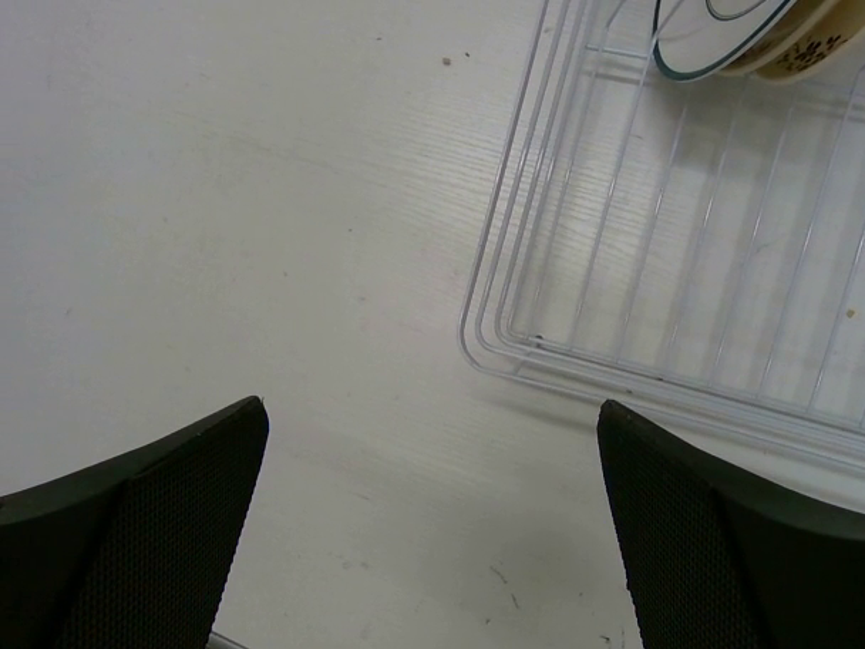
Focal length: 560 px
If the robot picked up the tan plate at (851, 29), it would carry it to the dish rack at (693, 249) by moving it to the left in the frame.
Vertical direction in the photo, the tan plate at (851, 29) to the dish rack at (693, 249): down.
